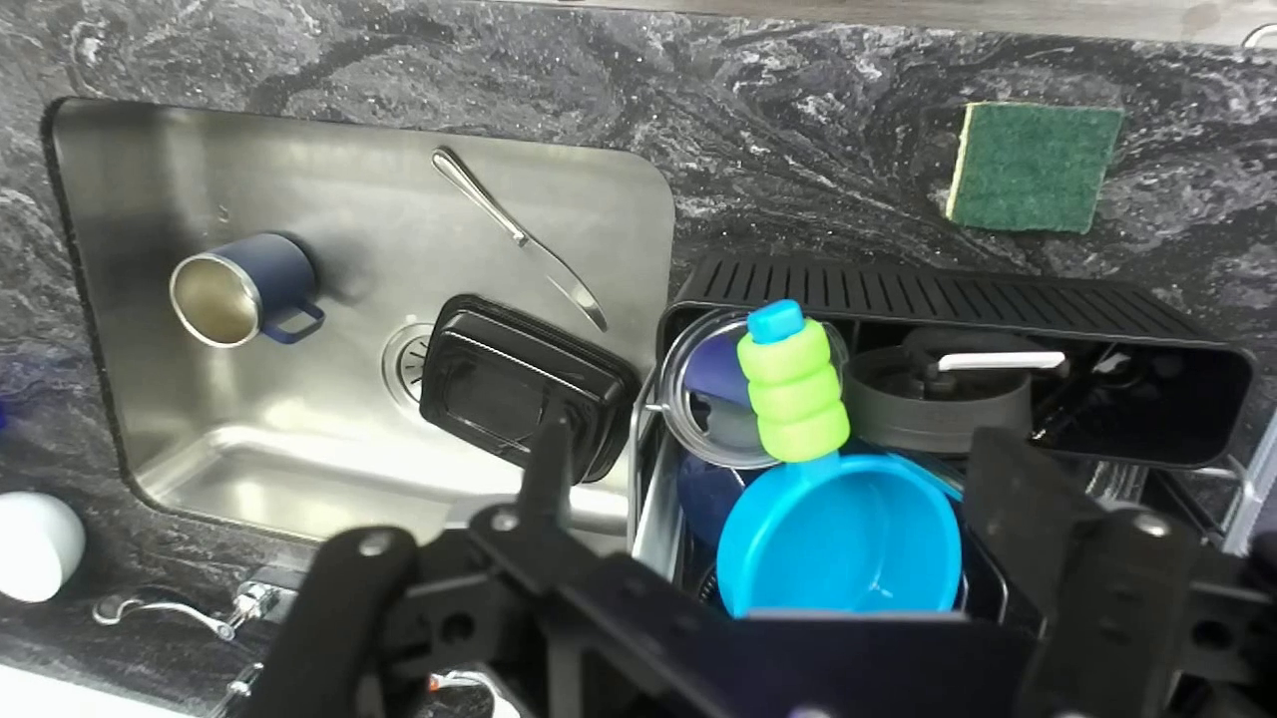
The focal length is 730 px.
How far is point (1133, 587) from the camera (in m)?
0.09
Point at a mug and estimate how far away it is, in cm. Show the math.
Location: (241, 285)
Edge pixels: (230, 243), (256, 333)
Apparent size = sqrt((256 - 230)^2 + (333 - 243)^2) = 94 px
Real size ≈ 8.4 cm
Depth = focal length * real size / apparent size = 730 * 8.4 / 94 = 65.2 cm
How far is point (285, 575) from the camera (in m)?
0.72
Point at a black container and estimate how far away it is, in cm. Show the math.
Location: (512, 367)
Edge pixels: (499, 456), (554, 326)
Apparent size = sqrt((554 - 499)^2 + (456 - 326)^2) = 141 px
Real size ≈ 14.5 cm
Depth = focal length * real size / apparent size = 730 * 14.5 / 141 = 75.1 cm
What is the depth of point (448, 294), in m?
0.72
